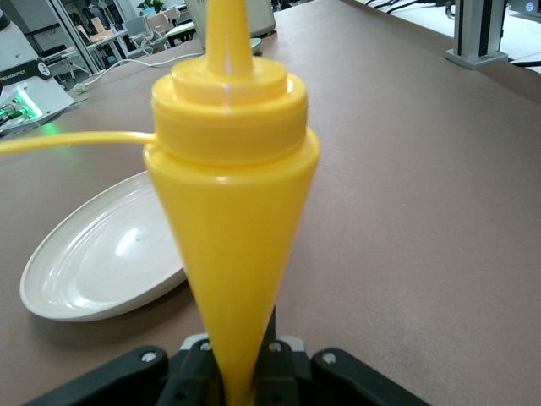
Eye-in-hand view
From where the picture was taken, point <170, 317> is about 8.9 in away.
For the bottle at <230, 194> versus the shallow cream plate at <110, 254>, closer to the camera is the bottle.
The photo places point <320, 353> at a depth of 4.4 in.
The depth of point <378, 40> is 25.0 in.
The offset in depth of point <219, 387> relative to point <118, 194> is -10.1 in.
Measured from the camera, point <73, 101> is 40.0 in away.
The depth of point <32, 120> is 36.2 in.
